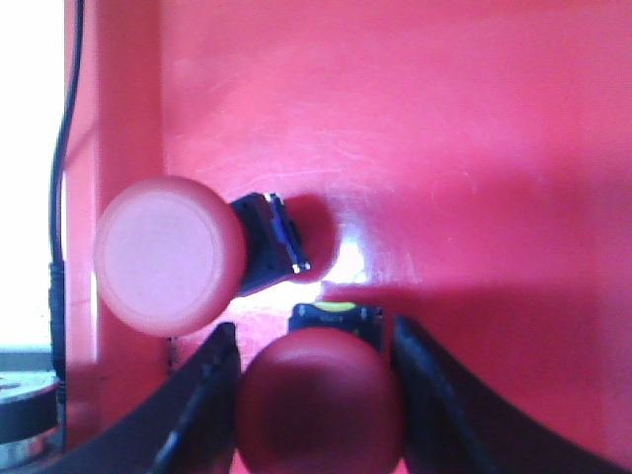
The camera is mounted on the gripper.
In the real scene, the surface at (280,111) and the surface at (212,220) are separated by 9.1 centimeters, point to point.
Between the surface at (175,95) and the surface at (593,105), the distance is 15.7 centimeters.
The additional distance from the camera to the surface at (332,140), beyond the surface at (212,220), is 7.4 centimeters.
The camera is separated from the surface at (280,111) by 19.2 centimeters.
